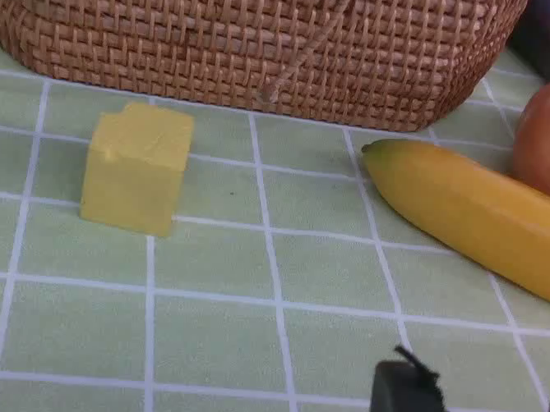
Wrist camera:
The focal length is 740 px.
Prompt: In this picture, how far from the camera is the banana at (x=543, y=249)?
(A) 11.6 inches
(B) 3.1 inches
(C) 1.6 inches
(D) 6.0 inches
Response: (A)

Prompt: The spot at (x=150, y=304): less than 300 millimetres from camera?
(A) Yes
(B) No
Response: (A)

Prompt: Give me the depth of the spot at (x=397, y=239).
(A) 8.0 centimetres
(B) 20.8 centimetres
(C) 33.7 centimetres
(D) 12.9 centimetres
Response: (C)

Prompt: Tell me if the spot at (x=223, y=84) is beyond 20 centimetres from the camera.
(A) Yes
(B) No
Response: (A)

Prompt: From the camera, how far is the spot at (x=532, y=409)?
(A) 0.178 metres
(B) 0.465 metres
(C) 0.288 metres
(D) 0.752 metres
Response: (C)

